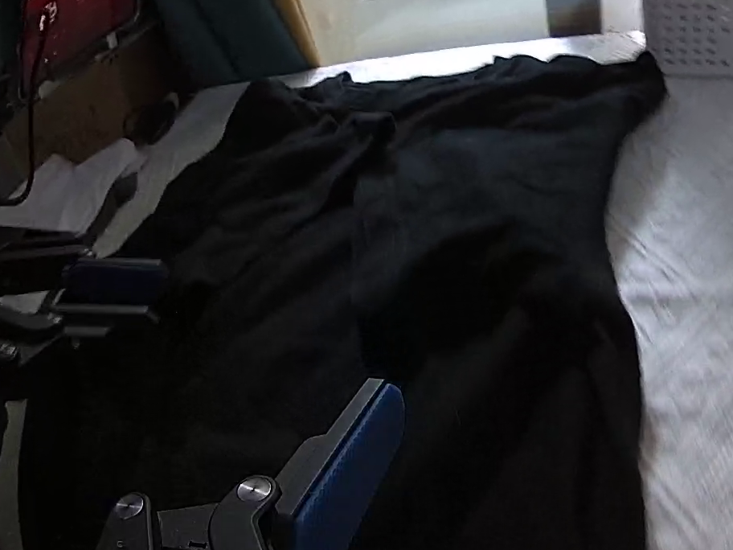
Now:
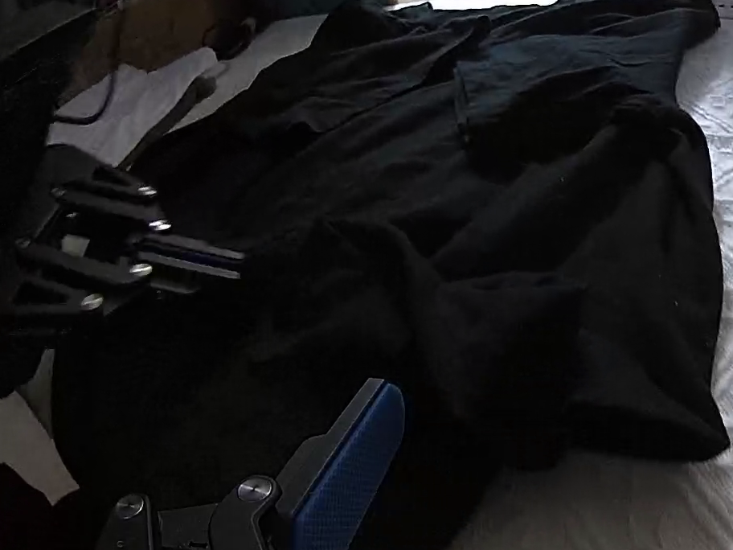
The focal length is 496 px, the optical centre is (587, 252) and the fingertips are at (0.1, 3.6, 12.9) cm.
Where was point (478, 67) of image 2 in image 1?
[380, 191]
